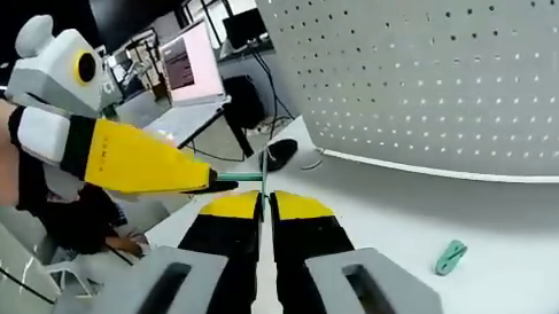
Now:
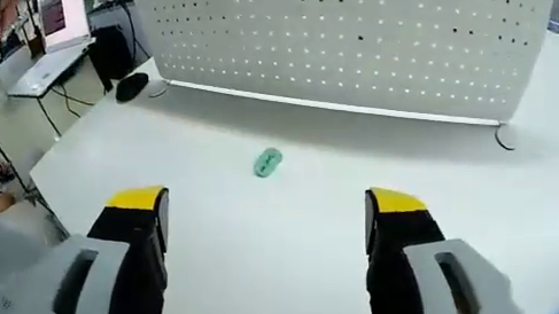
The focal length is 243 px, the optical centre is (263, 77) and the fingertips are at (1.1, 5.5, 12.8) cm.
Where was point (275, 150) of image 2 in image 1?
[457, 242]
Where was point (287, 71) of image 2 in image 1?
[455, 143]
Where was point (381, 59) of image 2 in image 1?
[551, 120]
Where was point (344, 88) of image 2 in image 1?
[512, 158]
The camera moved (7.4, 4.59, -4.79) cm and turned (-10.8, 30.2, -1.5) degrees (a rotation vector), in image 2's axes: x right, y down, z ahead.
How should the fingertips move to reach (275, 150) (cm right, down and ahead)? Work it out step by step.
Same point in image 1: (457, 242)
Lens distortion: too large to triangulate
Depth ≈ 31.8 cm
Right of the camera ≈ 1.5 cm
Down from the camera ≈ 9.9 cm
From the fingertips = (right, down, depth) - fingertips = (1.5, 9.9, 31.8) - (1.1, 5.5, 12.8) = (0.4, 4.4, 19.0) cm
Between the fingers? no
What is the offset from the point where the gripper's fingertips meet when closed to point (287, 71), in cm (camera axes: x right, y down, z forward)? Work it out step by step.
Same point in image 1: (455, 143)
Lens distortion: too large to triangulate
Depth ≈ 37.9 cm
Right of the camera = (x - centre x) * depth / focal length = (287 - 263) * 37.9 / 243 = 3.7 cm
Down from the camera = (y - centre y) * depth / focal length = (71 - 77) * 37.9 / 243 = -0.9 cm
From the fingertips = (right, down, depth) - fingertips = (3.7, -0.9, 37.9) - (1.1, 5.5, 12.8) = (2.6, -6.4, 25.1) cm
Between the fingers? no
